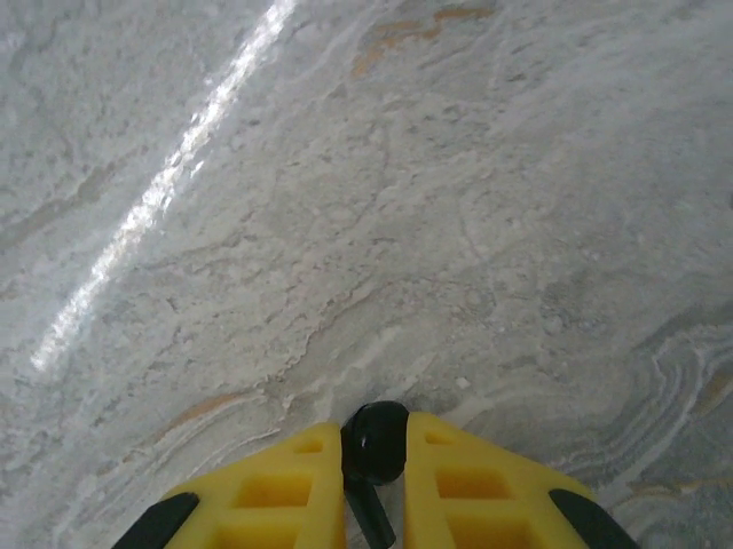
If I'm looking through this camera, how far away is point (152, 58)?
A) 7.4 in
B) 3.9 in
B
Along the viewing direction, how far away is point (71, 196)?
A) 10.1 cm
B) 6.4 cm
A
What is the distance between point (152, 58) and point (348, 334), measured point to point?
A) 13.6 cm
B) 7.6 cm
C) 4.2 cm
B
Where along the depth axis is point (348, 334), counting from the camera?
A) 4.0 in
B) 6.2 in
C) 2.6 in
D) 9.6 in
A
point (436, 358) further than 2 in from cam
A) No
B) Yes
B
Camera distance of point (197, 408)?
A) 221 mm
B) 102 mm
B
